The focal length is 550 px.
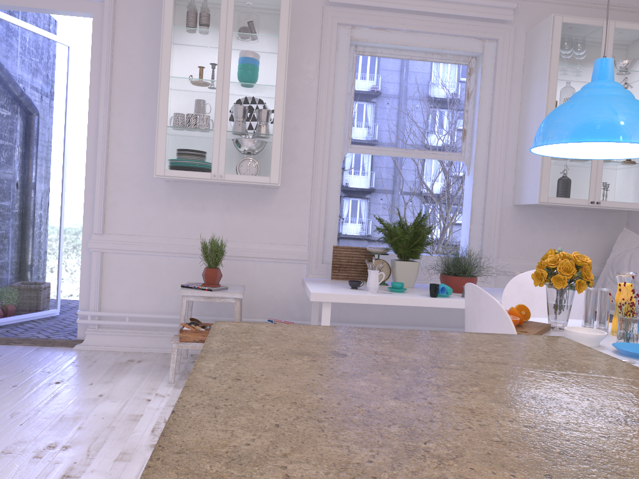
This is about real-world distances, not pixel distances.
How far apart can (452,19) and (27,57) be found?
11.0ft

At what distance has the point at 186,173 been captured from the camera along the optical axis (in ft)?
11.9

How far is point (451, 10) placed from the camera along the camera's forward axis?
13.3 feet

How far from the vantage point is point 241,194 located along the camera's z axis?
13.3ft

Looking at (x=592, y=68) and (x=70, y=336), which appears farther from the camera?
(x=70, y=336)

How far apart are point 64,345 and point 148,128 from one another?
1.67m

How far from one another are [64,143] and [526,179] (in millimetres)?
3859

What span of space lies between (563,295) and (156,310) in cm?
281

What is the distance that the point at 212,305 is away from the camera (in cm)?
406

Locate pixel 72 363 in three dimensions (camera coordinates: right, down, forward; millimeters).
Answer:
(-1588, 801, 3560)

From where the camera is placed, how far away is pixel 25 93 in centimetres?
445

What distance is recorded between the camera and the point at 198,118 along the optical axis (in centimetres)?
360

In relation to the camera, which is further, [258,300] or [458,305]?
[258,300]

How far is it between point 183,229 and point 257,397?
3561 millimetres

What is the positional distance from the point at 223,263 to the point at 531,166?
2.34 m

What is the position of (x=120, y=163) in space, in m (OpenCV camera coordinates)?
(-1.42, -0.55, 3.95)

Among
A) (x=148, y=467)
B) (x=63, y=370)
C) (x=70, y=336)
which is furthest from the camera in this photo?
(x=70, y=336)

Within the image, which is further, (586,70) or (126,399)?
(586,70)

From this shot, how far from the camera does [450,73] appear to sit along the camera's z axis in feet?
14.1

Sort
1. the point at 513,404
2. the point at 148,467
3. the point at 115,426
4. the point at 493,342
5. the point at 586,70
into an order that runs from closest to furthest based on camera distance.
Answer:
the point at 148,467, the point at 513,404, the point at 493,342, the point at 115,426, the point at 586,70

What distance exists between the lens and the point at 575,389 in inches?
27.3

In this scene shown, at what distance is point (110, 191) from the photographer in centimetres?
396

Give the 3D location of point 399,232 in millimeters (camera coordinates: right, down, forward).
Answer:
(507, -42, 3526)
